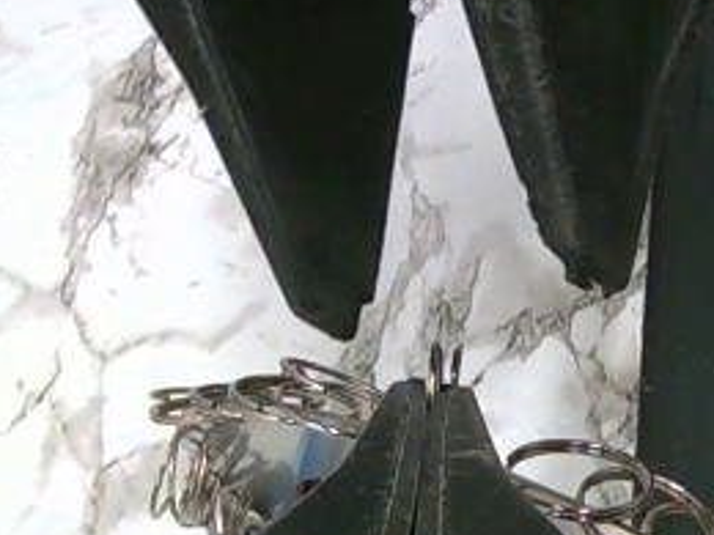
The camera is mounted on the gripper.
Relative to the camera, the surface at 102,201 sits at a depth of 40.7 cm.
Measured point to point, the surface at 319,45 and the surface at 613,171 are 5.9 cm apart.
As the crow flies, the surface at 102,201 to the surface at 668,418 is 22.0 cm.
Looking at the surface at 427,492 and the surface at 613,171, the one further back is the surface at 613,171.
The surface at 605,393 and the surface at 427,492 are 22.2 cm apart.
